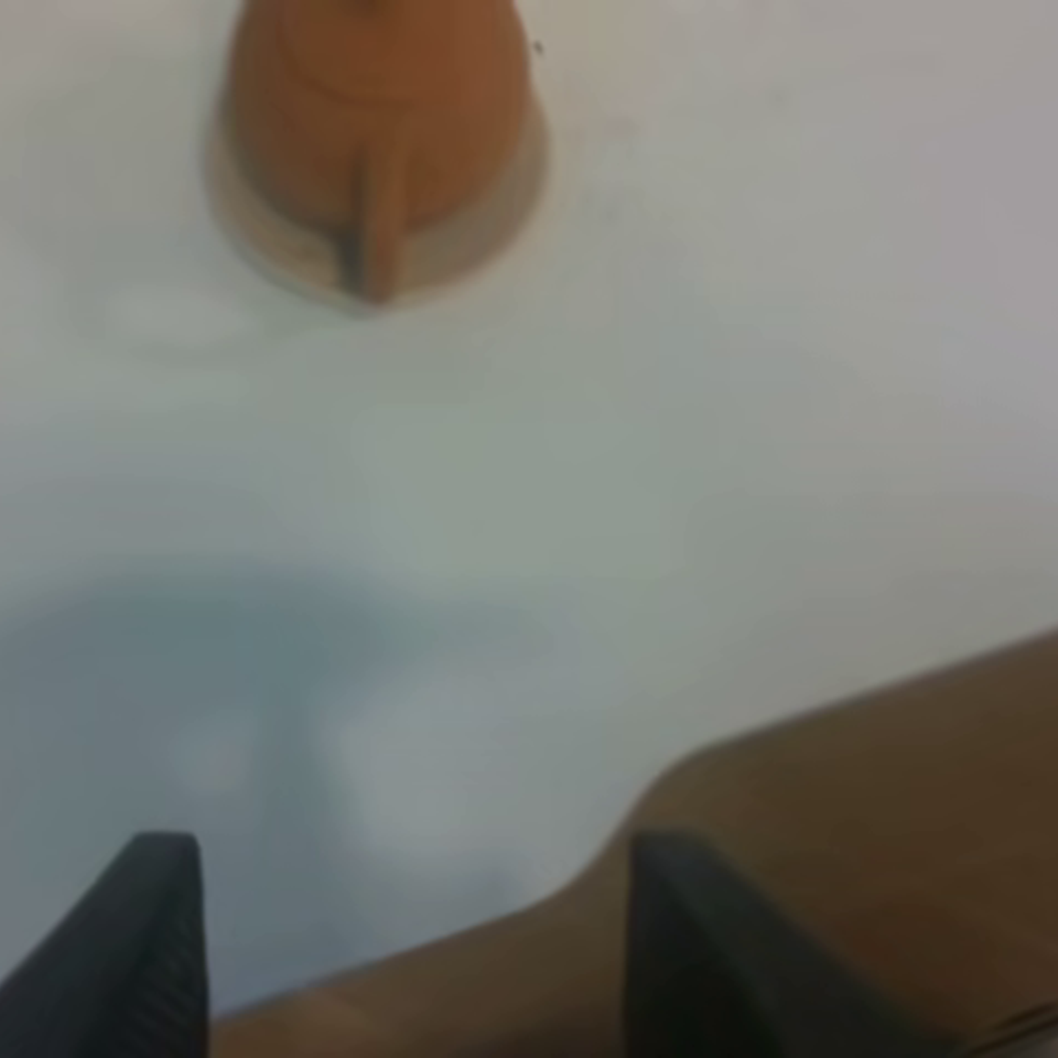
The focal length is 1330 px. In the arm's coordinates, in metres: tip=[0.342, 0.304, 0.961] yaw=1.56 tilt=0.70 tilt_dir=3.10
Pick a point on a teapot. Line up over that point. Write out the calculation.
Teapot: at (373, 100)
Going straight down, the gripper lands at: (378, 919)
Gap right in the image ≈ -0.001 m
Gap up in the image ≈ 0.205 m
Image right, in the arm's axes = (cos(yaw), sin(yaw)) = (cos(1.56), sin(1.56)) = (0.011, 1.000)
Image up, in the arm's axes = (-sin(yaw), cos(yaw)) = (-1.000, 0.011)
Move = gap right * image right + gap up * image up = -0.001 * (0.011, 1.000) + 0.205 * (-1.000, 0.011) = (-0.205, 0.001) m
Goal = tip + move = (0.342, 0.304) + (-0.205, 0.001) = (0.137, 0.305) m
Length of the move = sqrt((-0.205)^2 + 0.001^2) = 0.205 m
Lined up already (within 0.02 m)? 0.205 >= 0.02, so no
